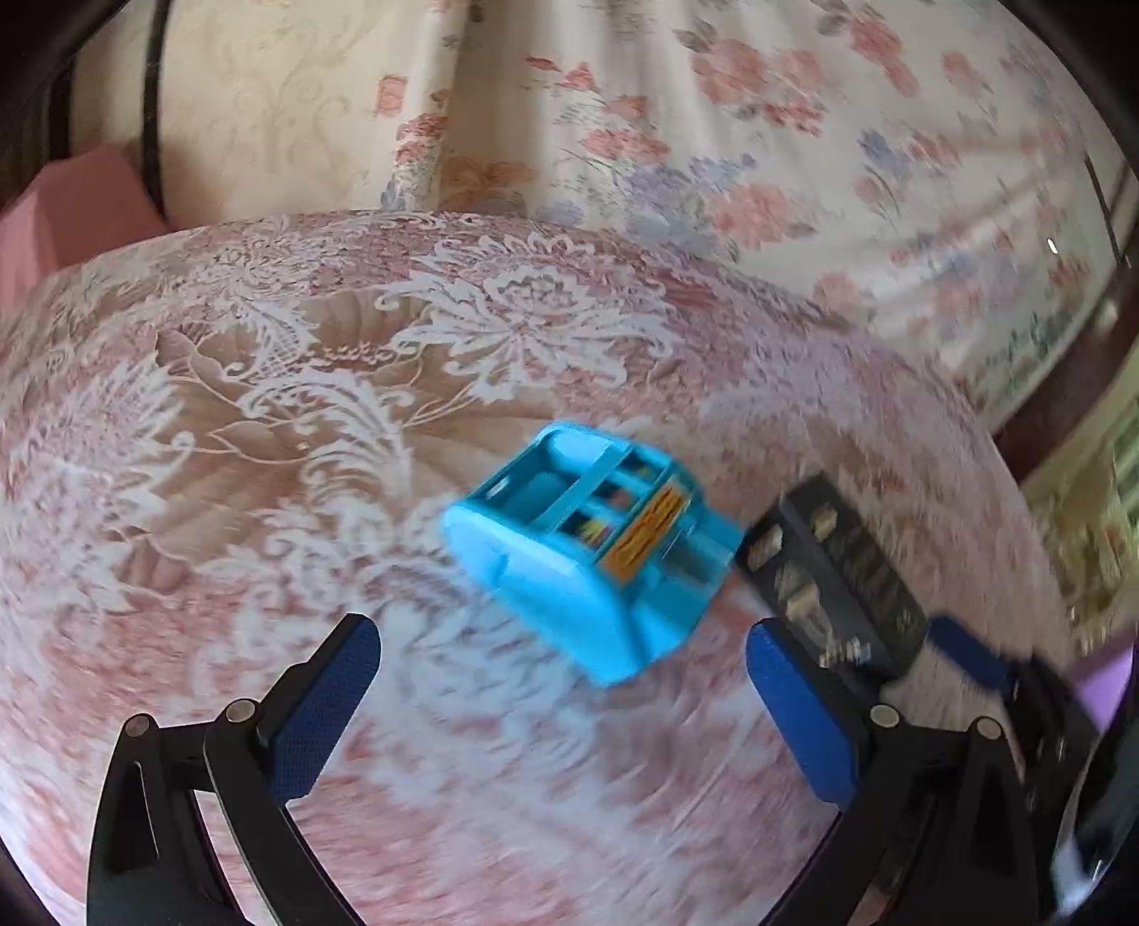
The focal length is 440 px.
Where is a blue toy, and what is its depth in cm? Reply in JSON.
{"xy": [595, 535], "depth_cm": 10.7}
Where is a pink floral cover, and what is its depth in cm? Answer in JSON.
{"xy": [243, 422], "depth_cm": 15.1}
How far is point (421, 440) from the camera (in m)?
0.168
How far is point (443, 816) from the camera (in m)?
0.097
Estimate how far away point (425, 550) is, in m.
0.144
